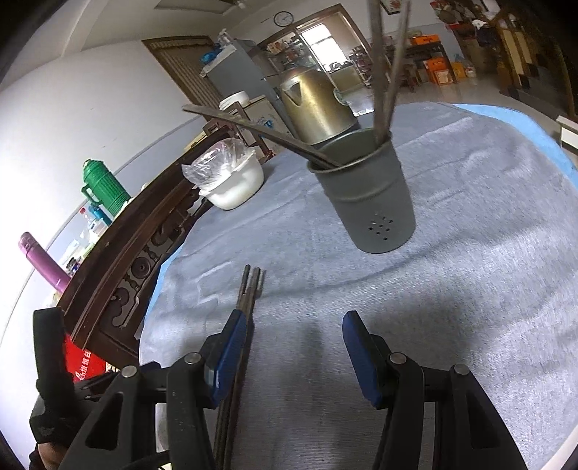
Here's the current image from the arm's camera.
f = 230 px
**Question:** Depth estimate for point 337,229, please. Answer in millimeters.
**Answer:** Roughly 270 mm

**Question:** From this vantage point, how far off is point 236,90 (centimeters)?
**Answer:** Roughly 242.4 cm

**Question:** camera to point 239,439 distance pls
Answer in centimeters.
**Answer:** Roughly 13.1 cm

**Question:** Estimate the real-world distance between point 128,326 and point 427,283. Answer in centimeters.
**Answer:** Roughly 60.9 cm

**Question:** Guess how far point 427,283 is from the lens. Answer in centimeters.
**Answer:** Roughly 15.4 cm

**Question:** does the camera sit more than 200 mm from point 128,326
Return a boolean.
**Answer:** True

